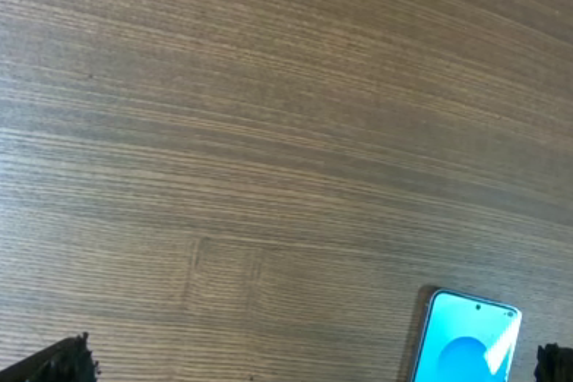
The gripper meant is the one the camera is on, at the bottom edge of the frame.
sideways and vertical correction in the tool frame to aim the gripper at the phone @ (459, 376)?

0.089 meters to the right and 0.169 meters down

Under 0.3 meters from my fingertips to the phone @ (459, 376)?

Yep

